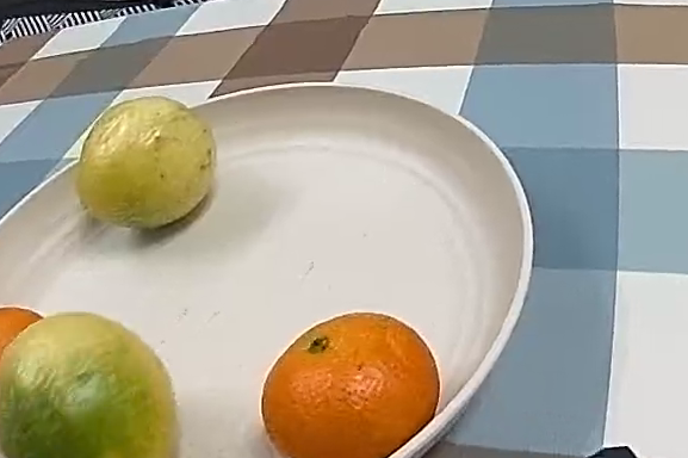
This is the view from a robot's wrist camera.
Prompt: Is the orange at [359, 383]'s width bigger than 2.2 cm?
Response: yes

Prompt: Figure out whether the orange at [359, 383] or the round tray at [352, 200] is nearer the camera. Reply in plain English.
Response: The orange is closest.

